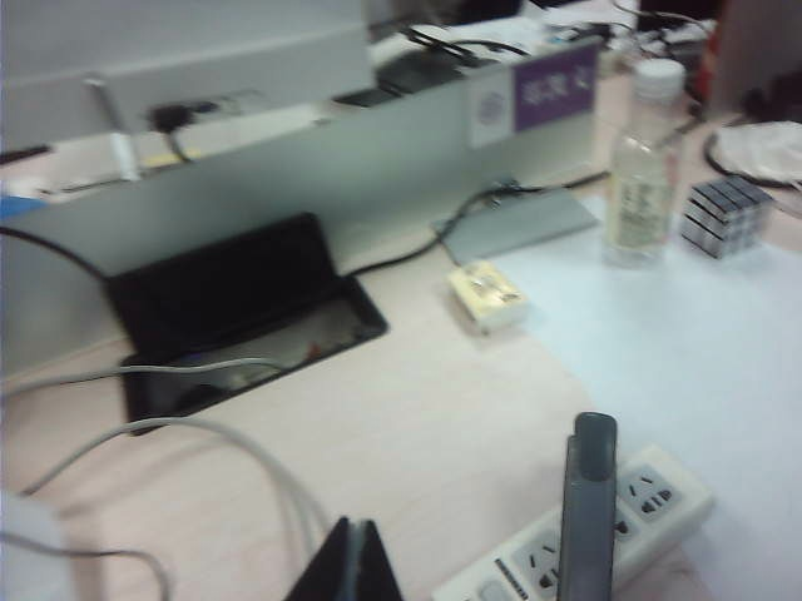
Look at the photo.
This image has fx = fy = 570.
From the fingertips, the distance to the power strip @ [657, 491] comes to 35 cm.
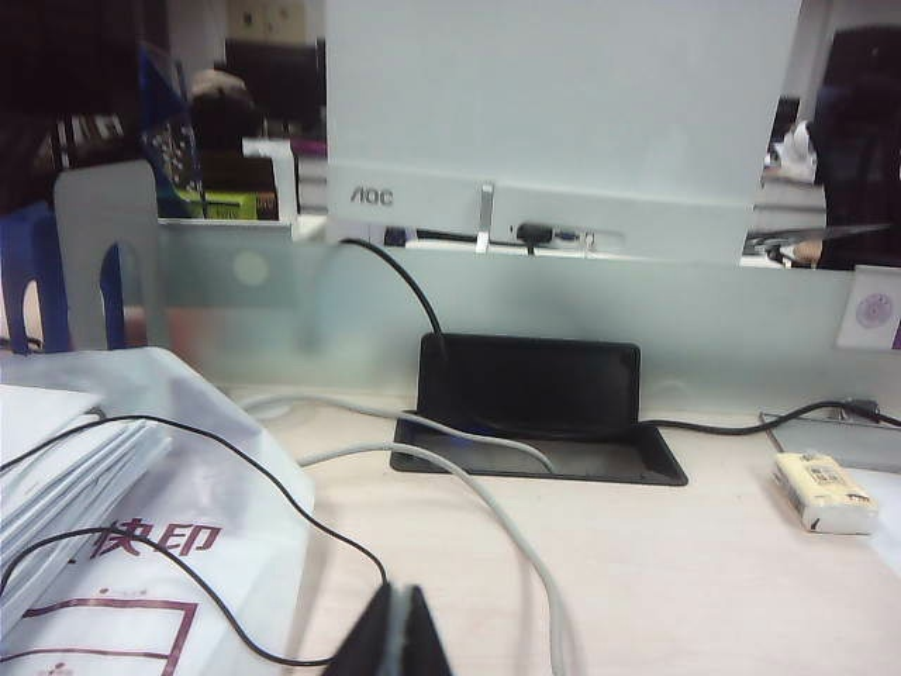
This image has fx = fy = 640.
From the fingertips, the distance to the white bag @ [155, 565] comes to 35 cm.
